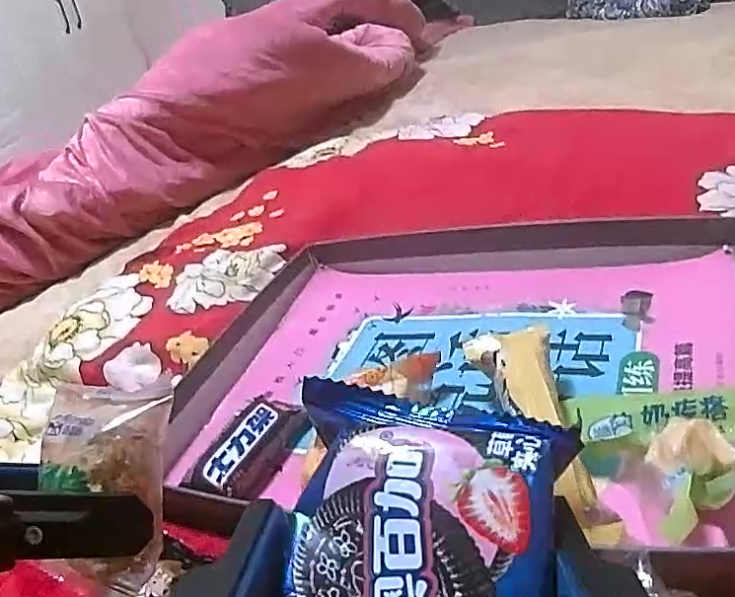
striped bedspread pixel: not in this picture
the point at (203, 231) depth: 24.8 inches
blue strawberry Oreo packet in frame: yes
